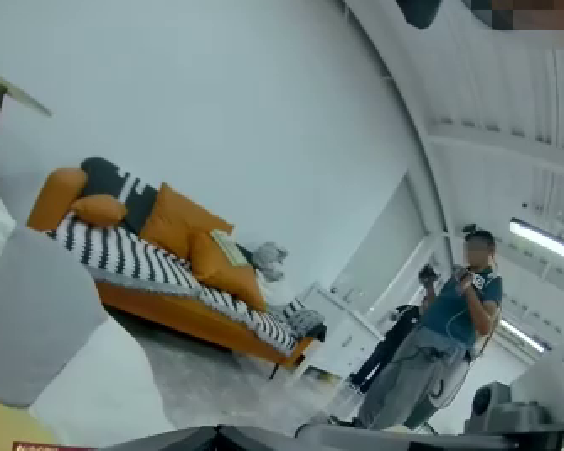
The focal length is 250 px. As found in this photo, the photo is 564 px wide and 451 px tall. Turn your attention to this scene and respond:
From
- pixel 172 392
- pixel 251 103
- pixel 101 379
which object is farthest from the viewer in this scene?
pixel 251 103

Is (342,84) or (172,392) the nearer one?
(172,392)

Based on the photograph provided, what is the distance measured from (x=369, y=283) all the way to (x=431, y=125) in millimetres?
2032

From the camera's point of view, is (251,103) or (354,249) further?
(354,249)

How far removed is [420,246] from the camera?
13.154 ft

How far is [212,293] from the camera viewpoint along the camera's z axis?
1182 mm

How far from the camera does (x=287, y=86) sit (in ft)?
6.143

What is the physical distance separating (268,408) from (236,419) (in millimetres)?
353

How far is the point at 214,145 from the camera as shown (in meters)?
1.651

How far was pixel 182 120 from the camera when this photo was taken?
1494mm

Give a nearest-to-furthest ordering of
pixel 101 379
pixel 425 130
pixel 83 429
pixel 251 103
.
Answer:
pixel 83 429 → pixel 101 379 → pixel 251 103 → pixel 425 130

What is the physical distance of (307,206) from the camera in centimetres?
223.5

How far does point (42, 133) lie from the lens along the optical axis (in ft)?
3.341

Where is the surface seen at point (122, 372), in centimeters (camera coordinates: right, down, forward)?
(-30.2, 27.3, 36.4)

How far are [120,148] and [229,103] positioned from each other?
29.35 inches

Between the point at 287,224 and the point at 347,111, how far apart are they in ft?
3.656

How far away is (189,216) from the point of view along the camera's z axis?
1427 mm

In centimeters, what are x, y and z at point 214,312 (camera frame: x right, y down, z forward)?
(-30.9, 40.0, 110.8)

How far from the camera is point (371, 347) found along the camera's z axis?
105.24 inches

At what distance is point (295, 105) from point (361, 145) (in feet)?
2.635

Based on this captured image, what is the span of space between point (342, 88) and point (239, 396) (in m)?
2.409

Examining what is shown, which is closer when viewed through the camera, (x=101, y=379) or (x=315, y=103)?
(x=101, y=379)

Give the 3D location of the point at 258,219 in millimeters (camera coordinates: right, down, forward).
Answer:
(-175, -48, 1972)
